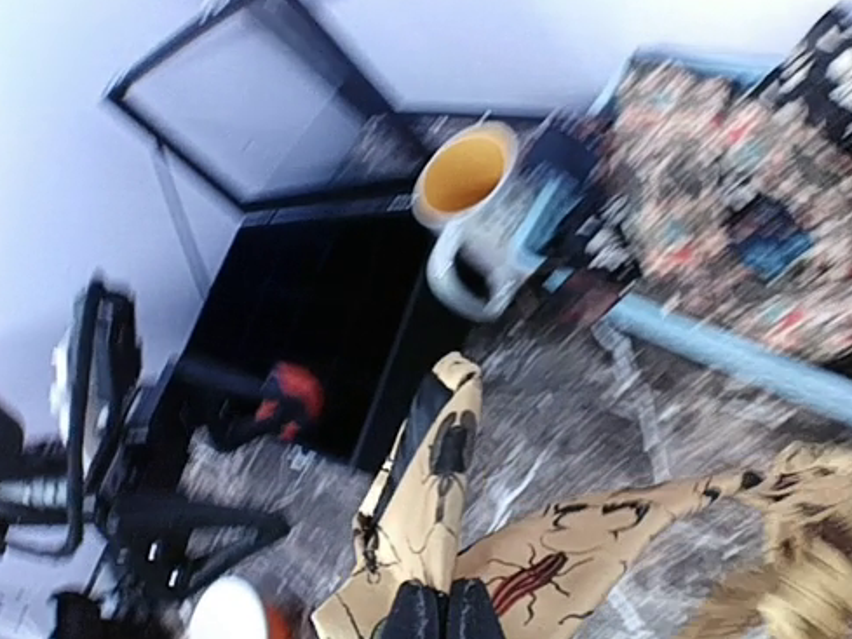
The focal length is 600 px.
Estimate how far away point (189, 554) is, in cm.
25.7
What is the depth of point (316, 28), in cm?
39.5
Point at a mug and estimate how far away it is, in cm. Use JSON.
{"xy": [467, 209], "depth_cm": 42.1}
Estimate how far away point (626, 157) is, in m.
0.376
